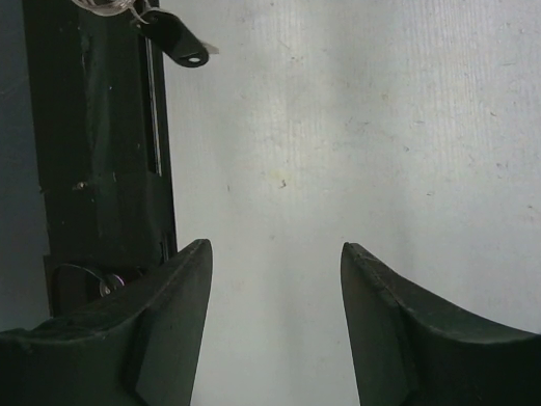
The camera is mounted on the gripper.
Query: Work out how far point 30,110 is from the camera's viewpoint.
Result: 42.7 centimeters
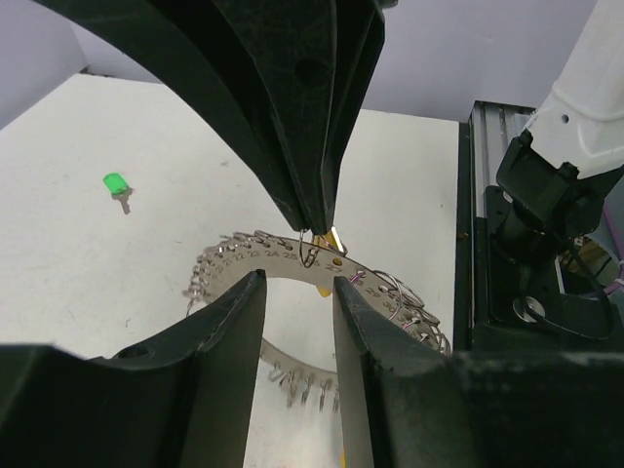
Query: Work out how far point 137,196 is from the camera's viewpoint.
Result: 50.1 centimeters
